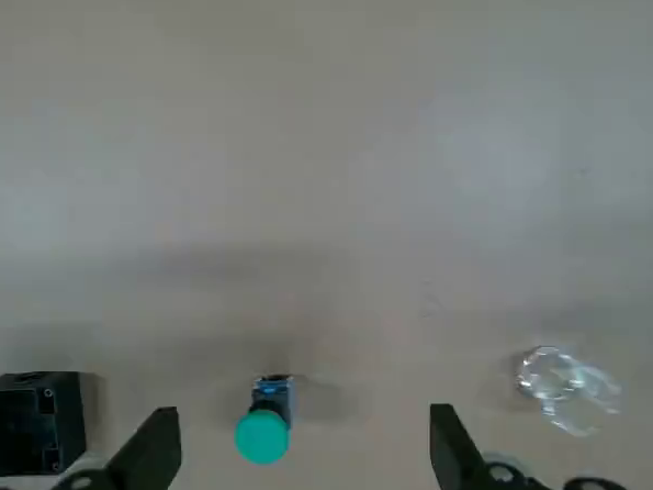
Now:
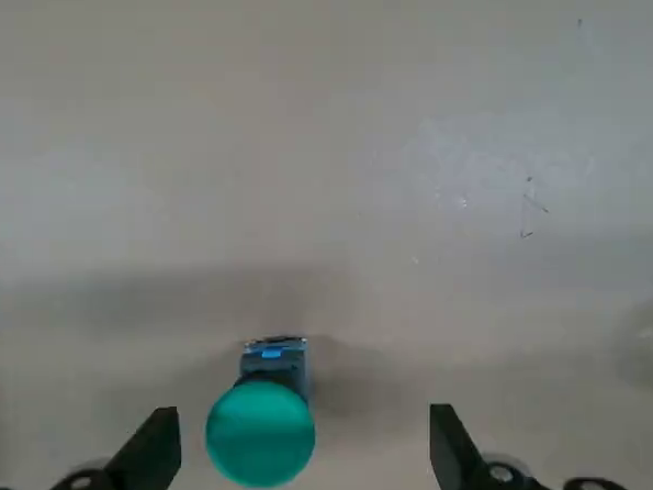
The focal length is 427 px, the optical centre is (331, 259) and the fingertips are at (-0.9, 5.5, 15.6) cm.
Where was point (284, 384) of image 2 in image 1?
[277, 411]
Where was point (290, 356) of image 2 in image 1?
[280, 392]
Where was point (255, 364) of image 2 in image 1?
[260, 395]
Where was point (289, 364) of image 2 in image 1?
[280, 396]
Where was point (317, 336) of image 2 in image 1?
[300, 375]
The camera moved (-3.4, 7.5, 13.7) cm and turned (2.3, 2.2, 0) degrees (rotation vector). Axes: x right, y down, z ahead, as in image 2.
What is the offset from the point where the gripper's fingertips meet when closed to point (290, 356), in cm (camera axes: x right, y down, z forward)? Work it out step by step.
Same point in image 1: (280, 392)
Lens distortion: small
With the camera's turn undone = (280, 392) rotated by (-2.3, -2.2, 0) degrees = (262, 412)
Disparity in y = 412 − 356 = 56 px
Pixels from centre = 412 − 259 = 153 px
Depth = (focal length × move down − pixels from centre × move ahead) / disparity = (427 × 7.5 − 153 × 13.7) / 56 = (3202.5 − 2096.1) / 56 = 1106.4 / 56 = 19.8 cm
Right of the camera = (x − centre x) × depth / focal length = (290 − 331) × 19.8 / 427 = -1.9 cm
Down from the camera = (y − centre y) × depth / focal length = (356 − 259) × 19.8 / 427 = 4.5 cm
Offset = (right, down, depth) − fingertips = (-1.9, 4.5, 19.8) − (-0.9, 5.5, 15.6) = (-1.0, -1.0, 4.2) cm
Is that point where the fingertips would close? no
